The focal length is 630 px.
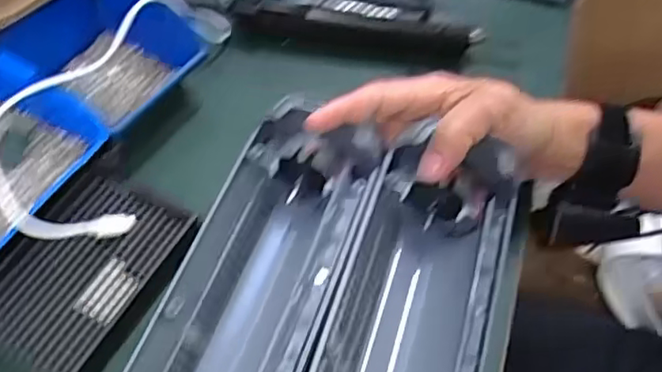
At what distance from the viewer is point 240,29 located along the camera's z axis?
21.55 inches

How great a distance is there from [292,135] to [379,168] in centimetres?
6.0

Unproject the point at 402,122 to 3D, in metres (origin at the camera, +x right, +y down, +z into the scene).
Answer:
(0.048, -0.042, 0.431)

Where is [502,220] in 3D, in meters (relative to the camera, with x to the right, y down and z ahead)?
(0.106, 0.022, 0.395)

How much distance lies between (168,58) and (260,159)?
181 mm

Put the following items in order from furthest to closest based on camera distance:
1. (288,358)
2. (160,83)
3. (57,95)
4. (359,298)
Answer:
(160,83), (57,95), (359,298), (288,358)

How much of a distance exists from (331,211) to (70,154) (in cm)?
20.0

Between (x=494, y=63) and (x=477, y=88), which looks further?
(x=494, y=63)

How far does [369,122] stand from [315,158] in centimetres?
4.1

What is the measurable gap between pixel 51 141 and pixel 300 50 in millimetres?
219

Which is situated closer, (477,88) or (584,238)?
(477,88)

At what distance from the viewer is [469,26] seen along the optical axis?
1.784 feet

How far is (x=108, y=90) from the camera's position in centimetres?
49.0

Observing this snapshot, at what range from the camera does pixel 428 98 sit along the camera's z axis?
16.18 inches

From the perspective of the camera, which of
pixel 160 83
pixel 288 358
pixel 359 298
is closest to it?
pixel 288 358

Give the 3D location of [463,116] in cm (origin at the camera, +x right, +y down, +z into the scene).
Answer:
(7.8, -4.1, 38.2)

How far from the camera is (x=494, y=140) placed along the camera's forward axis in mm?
394

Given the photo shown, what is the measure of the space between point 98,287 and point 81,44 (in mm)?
228

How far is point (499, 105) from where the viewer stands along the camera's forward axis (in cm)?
38.0

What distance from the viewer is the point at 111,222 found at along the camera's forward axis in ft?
1.334

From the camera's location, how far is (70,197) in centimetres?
43.5

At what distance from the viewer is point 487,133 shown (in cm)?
38.8

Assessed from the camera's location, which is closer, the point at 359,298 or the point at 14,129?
the point at 359,298
